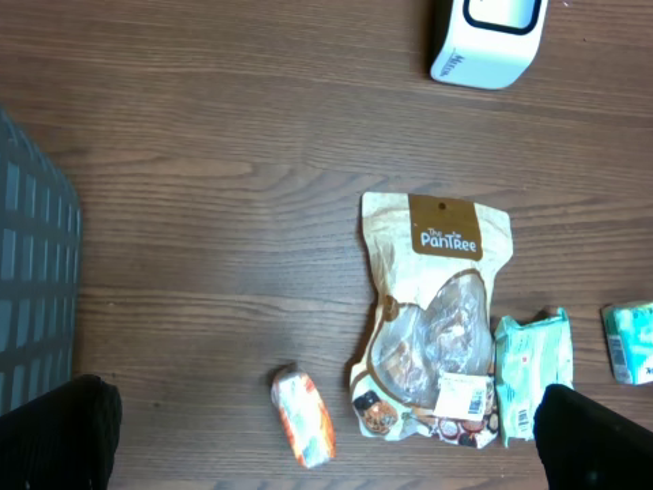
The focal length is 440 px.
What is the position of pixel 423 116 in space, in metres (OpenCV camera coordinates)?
(0.099, -0.130, 0.448)

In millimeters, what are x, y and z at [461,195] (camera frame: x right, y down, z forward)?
(136, -50, 446)

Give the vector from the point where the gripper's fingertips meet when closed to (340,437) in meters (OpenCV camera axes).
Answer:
(0.015, 0.142, 0.307)

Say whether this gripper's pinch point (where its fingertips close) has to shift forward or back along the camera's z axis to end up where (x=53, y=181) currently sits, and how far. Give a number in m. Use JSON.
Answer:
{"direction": "forward", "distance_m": 0.198}

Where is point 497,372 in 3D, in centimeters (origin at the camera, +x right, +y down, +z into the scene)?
(15.9, 11.8, 41.0)

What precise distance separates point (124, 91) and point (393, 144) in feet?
0.851

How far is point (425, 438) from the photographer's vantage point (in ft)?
1.359

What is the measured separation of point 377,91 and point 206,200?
0.201 metres

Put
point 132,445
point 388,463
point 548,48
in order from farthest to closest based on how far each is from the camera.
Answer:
point 548,48, point 388,463, point 132,445

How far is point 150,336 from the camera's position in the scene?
0.386 m

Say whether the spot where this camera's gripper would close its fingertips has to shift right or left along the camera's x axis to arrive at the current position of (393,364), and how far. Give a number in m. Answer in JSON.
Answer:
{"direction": "right", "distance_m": 0.060}

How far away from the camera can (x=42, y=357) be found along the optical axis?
28.5cm

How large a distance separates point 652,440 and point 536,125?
0.462 metres

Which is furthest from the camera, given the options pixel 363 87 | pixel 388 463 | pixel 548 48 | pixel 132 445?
pixel 548 48

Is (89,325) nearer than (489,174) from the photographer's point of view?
Yes

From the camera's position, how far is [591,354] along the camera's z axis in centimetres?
44.9

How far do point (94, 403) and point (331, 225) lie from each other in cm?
33.9

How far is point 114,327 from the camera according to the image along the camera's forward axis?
15.04 inches

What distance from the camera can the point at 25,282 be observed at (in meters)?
0.248

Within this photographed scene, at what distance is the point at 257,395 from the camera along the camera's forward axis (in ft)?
1.294

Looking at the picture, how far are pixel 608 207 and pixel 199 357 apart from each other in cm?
44.5

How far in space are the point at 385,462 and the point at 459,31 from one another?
397 mm

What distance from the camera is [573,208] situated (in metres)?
0.464

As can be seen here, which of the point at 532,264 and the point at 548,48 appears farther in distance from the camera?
the point at 548,48

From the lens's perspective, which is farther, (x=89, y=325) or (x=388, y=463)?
(x=388, y=463)

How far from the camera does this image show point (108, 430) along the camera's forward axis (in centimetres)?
9.7

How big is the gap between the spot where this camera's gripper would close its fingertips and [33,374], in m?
0.252
